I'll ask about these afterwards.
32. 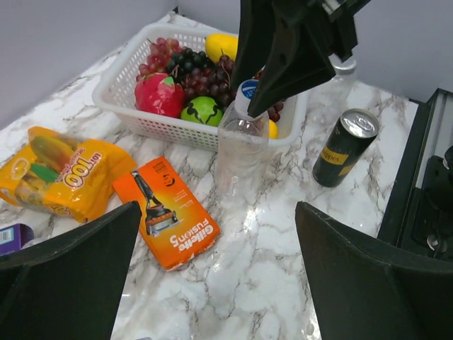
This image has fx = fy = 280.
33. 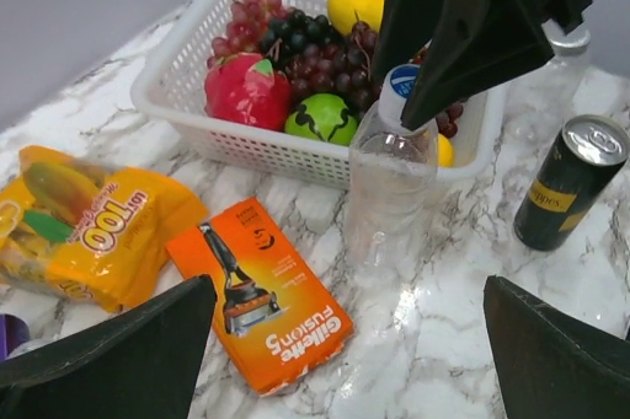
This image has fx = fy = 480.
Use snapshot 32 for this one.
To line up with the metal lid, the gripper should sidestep right.
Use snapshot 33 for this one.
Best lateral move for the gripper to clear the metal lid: left.
